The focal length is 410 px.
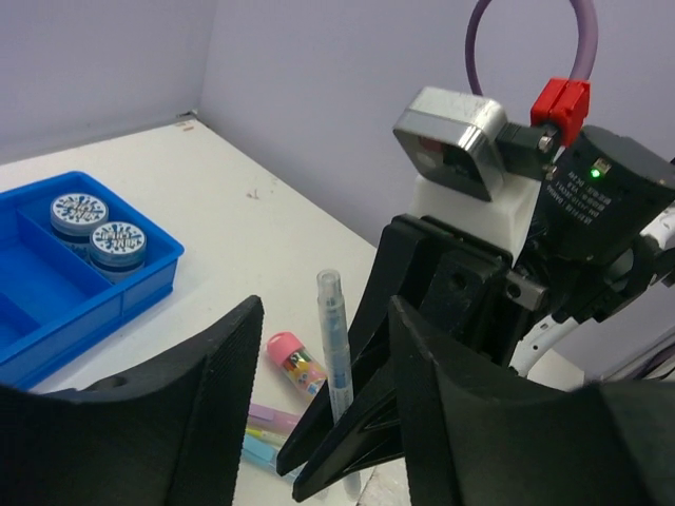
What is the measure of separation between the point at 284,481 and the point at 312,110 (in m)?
0.656

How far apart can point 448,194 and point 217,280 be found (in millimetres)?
497

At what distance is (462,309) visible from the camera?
0.544 feet

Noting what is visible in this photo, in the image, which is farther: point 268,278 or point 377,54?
point 377,54

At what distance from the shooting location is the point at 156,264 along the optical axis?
494 millimetres

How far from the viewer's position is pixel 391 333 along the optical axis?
0.429 feet

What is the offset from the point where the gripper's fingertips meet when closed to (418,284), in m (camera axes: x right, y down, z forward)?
(0.042, -0.012, 0.042)

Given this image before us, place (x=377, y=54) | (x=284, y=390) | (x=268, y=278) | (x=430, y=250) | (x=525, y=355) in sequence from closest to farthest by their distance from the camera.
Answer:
(x=430, y=250) → (x=525, y=355) → (x=284, y=390) → (x=268, y=278) → (x=377, y=54)

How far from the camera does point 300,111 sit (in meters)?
0.836

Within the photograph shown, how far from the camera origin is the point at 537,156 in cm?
14.9

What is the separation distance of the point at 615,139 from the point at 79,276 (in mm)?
554

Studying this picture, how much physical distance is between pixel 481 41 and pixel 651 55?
226mm

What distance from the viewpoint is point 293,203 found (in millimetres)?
835

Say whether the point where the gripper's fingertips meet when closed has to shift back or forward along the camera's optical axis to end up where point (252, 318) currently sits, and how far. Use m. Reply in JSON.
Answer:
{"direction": "back", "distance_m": 0.022}

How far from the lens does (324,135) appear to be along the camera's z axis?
83.1cm

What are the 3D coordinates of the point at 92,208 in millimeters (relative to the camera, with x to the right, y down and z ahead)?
(-326, -62, 528)

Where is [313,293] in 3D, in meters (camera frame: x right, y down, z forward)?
(-0.050, 0.061, 0.678)

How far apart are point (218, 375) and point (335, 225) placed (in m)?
0.755

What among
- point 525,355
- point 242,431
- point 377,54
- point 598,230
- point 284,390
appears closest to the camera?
point 242,431

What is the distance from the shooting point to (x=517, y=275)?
6.79 inches

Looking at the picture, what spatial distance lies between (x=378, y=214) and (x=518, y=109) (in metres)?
0.324

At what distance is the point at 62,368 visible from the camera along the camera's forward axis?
44.8 cm

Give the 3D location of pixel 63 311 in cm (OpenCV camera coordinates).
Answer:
(-33.7, 6.6, 48.9)

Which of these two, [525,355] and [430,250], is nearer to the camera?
[430,250]

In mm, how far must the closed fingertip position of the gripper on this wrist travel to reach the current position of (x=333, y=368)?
29

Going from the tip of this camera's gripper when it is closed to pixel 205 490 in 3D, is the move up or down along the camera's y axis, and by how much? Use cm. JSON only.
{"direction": "down", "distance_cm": 2.4}

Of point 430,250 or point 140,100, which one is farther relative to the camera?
point 140,100
